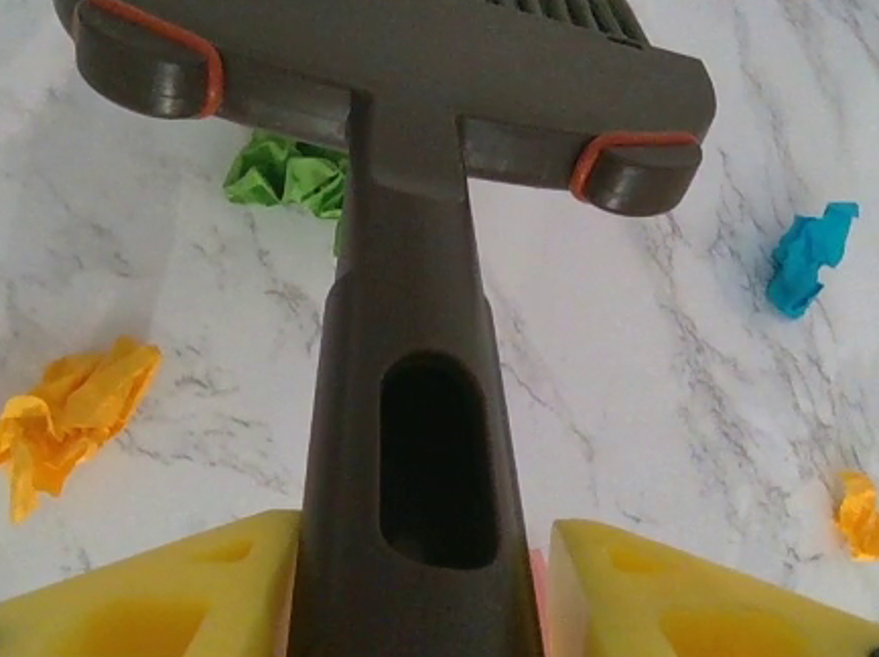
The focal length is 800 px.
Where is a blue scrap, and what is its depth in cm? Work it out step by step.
Position in the image: (815, 244)
Opposite edges: (774, 305), (841, 203)
Apparent size = sqrt((841 - 774)^2 + (305 - 203)^2) = 122 px
Real size ≈ 5.6 cm
Depth = focal length * real size / apparent size = 800 * 5.6 / 122 = 36.7 cm
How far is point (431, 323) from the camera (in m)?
0.098
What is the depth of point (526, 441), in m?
0.314
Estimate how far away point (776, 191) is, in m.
0.402
